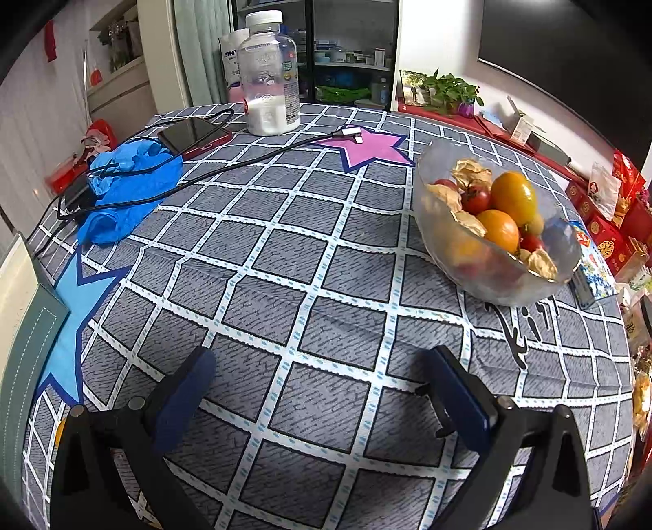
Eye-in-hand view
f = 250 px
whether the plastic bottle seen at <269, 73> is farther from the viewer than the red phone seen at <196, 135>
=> No
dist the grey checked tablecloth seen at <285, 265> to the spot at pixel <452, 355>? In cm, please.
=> 10.2 cm
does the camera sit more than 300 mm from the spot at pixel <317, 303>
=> No
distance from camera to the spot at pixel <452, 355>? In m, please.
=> 0.094 m
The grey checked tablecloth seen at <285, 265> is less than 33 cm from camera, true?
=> Yes
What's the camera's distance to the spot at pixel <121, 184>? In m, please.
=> 0.197 m
